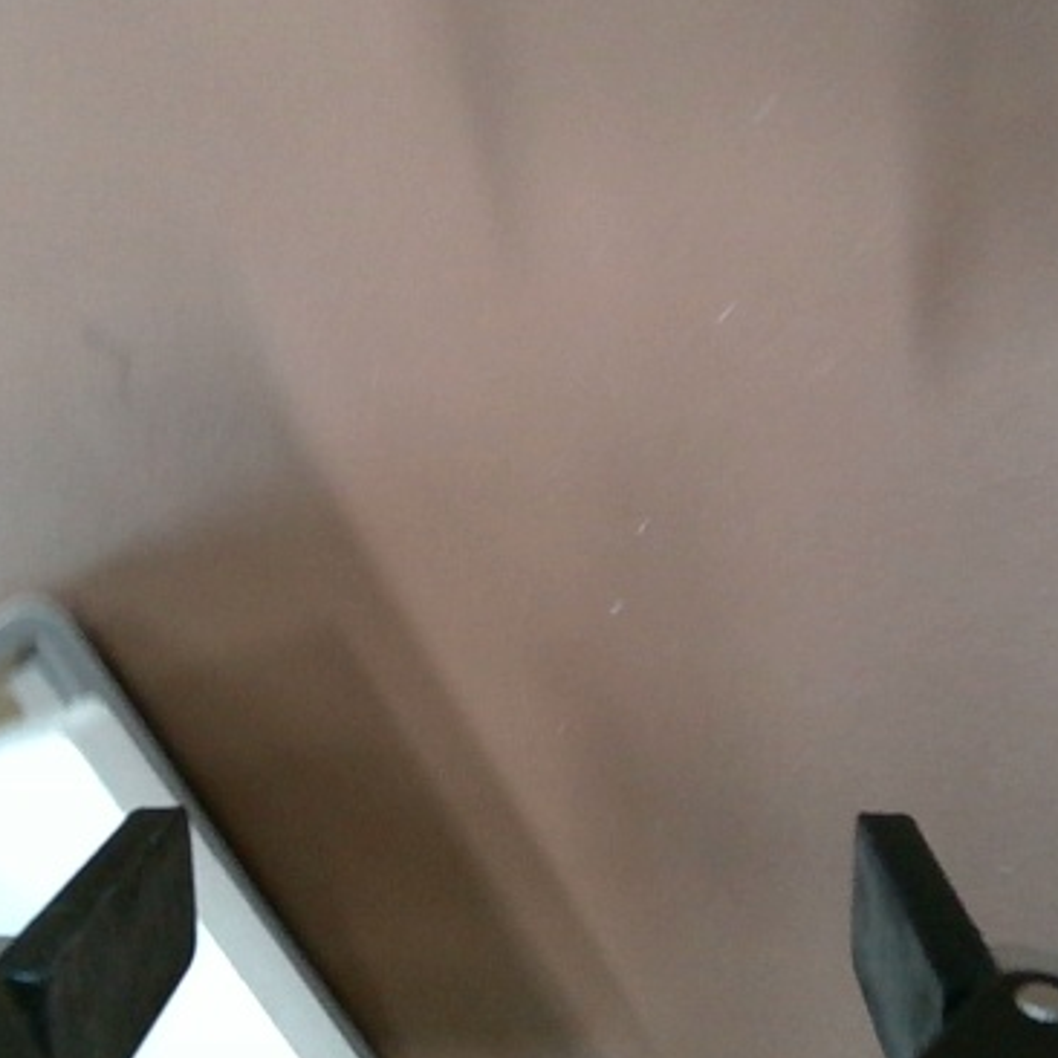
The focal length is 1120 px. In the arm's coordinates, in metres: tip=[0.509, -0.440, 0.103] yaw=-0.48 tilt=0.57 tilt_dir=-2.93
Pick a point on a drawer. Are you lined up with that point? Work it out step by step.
Drawer: pixel (7, 729)
Spot straight below the gripper: (763, 537)
Gap right in the image ≈ -0.242 m
Gap up in the image ≈ -0.110 m
Image right, in the arm's axes = (cos(yaw), sin(yaw)) = (cos(-0.48), sin(-0.48)) = (0.887, -0.462)
Image up, in the arm's axes = (-sin(yaw), cos(yaw)) = (0.462, 0.887)
Move = gap right * image right + gap up * image up = -0.242 * (0.887, -0.462) + (-0.110) * (0.462, 0.887) = (-0.265, 0.014) m
Target = tip + move = (0.509, -0.440) + (-0.265, 0.014) = (0.244, -0.426) m
Length of the move = sqrt((-0.265)^2 + 0.014^2) = 0.265 m
Lined up (within 0.02 m)? 0.265 >= 0.02, so no
